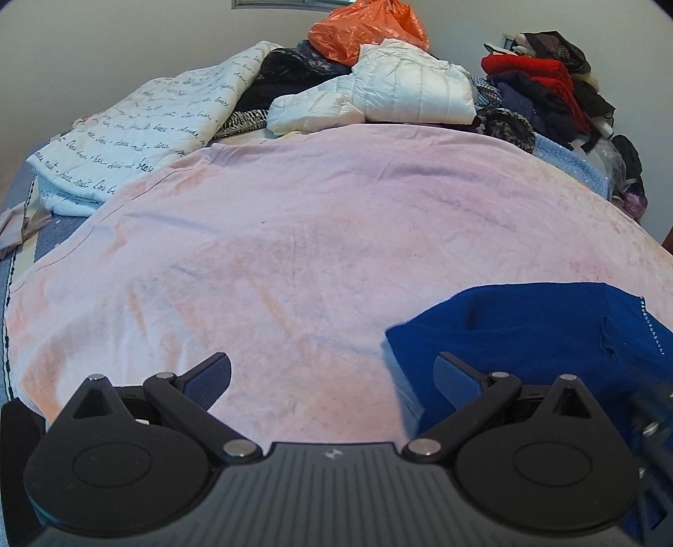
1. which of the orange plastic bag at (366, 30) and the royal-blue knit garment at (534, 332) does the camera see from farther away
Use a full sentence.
Of the orange plastic bag at (366, 30) and the royal-blue knit garment at (534, 332), the more distant from the viewpoint is the orange plastic bag.
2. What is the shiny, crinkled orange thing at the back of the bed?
A plastic bag
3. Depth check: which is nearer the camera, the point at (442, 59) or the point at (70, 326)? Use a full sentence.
Between the point at (442, 59) and the point at (70, 326), the one closer to the camera is the point at (70, 326).
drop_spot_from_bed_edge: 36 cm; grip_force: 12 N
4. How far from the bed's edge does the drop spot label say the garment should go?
The label says it should go 36 cm from the bed's edge.
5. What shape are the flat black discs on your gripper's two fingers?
Round
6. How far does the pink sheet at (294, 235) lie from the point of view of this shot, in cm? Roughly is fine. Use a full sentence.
The range from the camera to the pink sheet at (294, 235) is 29 cm.
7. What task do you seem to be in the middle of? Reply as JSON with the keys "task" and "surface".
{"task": "handling or folding a garment", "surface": "bed"}
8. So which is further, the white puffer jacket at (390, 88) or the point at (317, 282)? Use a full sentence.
Between the white puffer jacket at (390, 88) and the point at (317, 282), the one lying at greater depth is the white puffer jacket at (390, 88).
